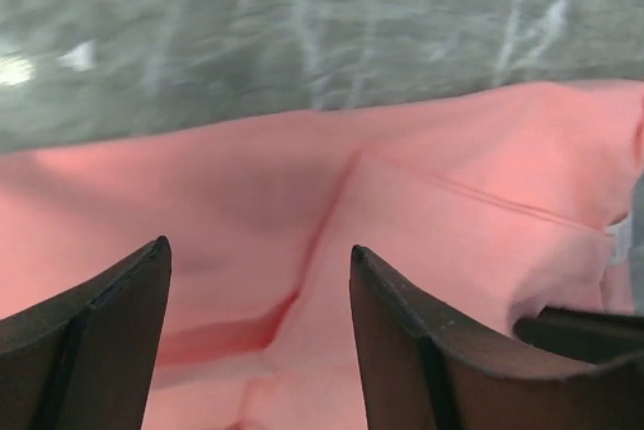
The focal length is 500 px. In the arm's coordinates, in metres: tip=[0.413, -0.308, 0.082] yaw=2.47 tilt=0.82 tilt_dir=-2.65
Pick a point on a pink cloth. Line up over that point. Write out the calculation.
Pink cloth: pixel (488, 195)
Going straight down, the gripper lands at: (205, 216)
Gap right in the picture ≈ 0.150 m
Gap up in the picture ≈ 0.003 m
Picture right, in the arm's axes = (cos(yaw), sin(yaw)) = (cos(2.47), sin(2.47)) = (-0.783, 0.622)
Picture up, in the arm's axes = (-sin(yaw), cos(yaw)) = (-0.622, -0.783)
Move = gap right · picture right + gap up · picture up = 0.150 · (-0.783, 0.622) + 0.003 · (-0.622, -0.783) = (-0.119, 0.091) m
Goal = tip + move = (0.413, -0.308) + (-0.119, 0.091) = (0.294, -0.217) m
Distance to move = √((-0.119)² + 0.091²) = 0.150 m
Already lined up (within 0.02 m)? 0.150 ≥ 0.02, so no
